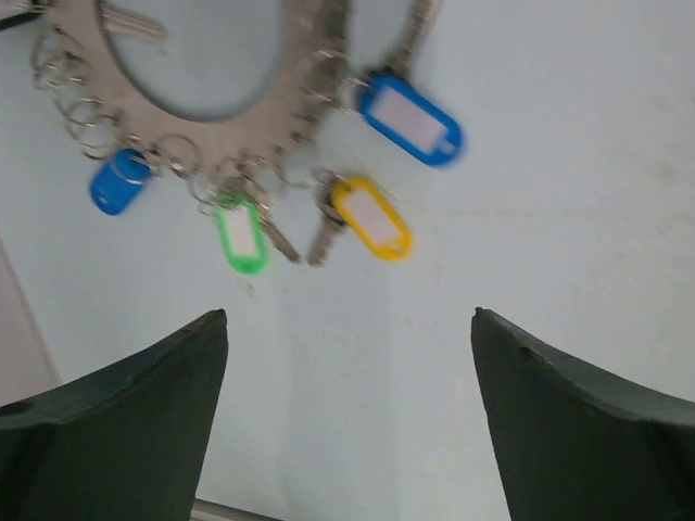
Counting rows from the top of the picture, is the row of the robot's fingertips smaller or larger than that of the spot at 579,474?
Smaller.
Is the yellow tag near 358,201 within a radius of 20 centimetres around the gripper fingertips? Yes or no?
Yes.
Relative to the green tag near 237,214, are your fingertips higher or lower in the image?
Lower.
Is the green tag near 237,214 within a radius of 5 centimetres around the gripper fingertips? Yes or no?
No.
